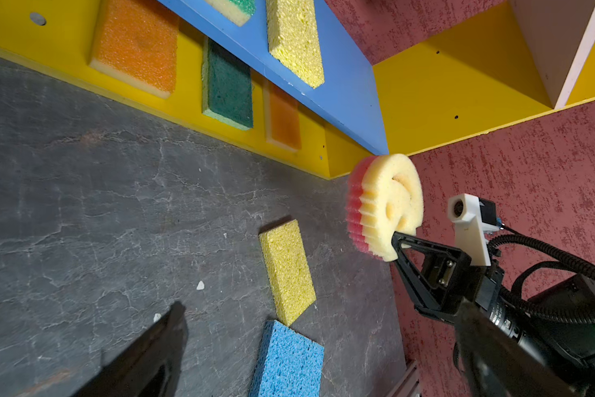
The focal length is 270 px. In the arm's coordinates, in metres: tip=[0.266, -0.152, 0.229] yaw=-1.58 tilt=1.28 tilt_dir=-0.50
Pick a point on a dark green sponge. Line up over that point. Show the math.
Dark green sponge: pixel (225, 73)
Going straight down, the gripper lands at: (60, 334)
Error right in the image ≈ 0.055 m
Error up in the image ≈ 0.279 m
Image right, in the arm's axes = (cos(yaw), sin(yaw)) = (cos(-1.58), sin(-1.58)) = (-0.009, -1.000)
Image up, in the arm's axes = (-sin(yaw), cos(yaw)) = (1.000, -0.009)
Move = error right × image right + error up × image up = 0.055 × (-0.009, -1.000) + 0.279 × (1.000, -0.009) = (0.279, -0.058) m
Target = tip + move = (0.266, -0.152) + (0.279, -0.058) = (0.545, -0.210) m
Length of the move = √(0.279² + (-0.058)²) = 0.285 m
Lined up to begin with (within 0.02 m)? 0.285 ≥ 0.02, so no
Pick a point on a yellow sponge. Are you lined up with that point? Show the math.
Yellow sponge: pixel (285, 262)
Going straight down, the gripper lands at: (60, 334)
Error right in the image ≈ 0.222 m
Error up in the image ≈ 0.085 m
Image right, in the arm's axes = (cos(yaw), sin(yaw)) = (cos(-1.58), sin(-1.58)) = (-0.009, -1.000)
Image up, in the arm's axes = (-sin(yaw), cos(yaw)) = (1.000, -0.009)
Move = error right × image right + error up × image up = 0.222 × (-0.009, -1.000) + 0.085 × (1.000, -0.009) = (0.083, -0.223) m
Target = tip + move = (0.266, -0.152) + (0.083, -0.223) = (0.349, -0.375) m
Length of the move = √(0.083² + (-0.223)²) = 0.238 m
Lined up (within 0.02 m)? 0.238 ≥ 0.02, so no
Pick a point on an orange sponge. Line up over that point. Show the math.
Orange sponge: pixel (136, 29)
Going straight down, the gripper lands at: (60, 334)
Error right in the image ≈ -0.046 m, ignoring height (the point only appears right of the landing spot because of the viewpoint)
Error up in the image ≈ 0.242 m
Image right, in the arm's axes = (cos(yaw), sin(yaw)) = (cos(-1.58), sin(-1.58)) = (-0.009, -1.000)
Image up, in the arm's axes = (-sin(yaw), cos(yaw)) = (1.000, -0.009)
Move = error right × image right + error up × image up = -0.046 × (-0.009, -1.000) + 0.242 × (1.000, -0.009) = (0.242, 0.044) m
Target = tip + move = (0.266, -0.152) + (0.242, 0.044) = (0.508, -0.108) m
Length of the move = √(0.242² + 0.044²) = 0.246 m
Lined up to begin with (within 0.02 m)? 0.246 ≥ 0.02, so no
